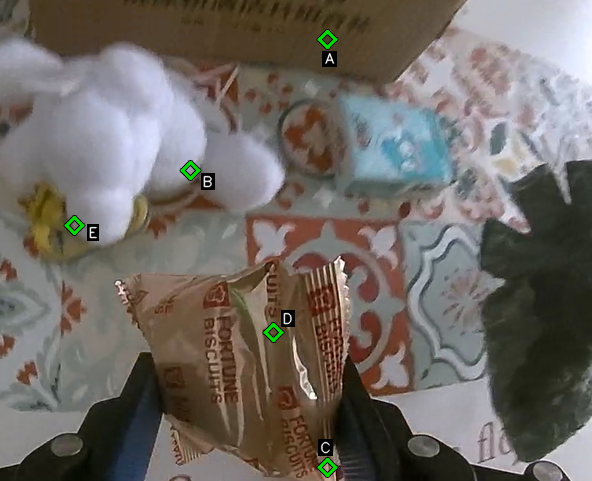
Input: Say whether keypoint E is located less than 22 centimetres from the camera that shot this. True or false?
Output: true
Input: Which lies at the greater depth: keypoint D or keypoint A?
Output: keypoint A
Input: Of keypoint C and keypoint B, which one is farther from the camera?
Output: keypoint B
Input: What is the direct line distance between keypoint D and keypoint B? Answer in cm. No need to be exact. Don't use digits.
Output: eleven centimetres
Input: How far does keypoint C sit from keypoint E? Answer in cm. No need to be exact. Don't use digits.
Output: twelve centimetres
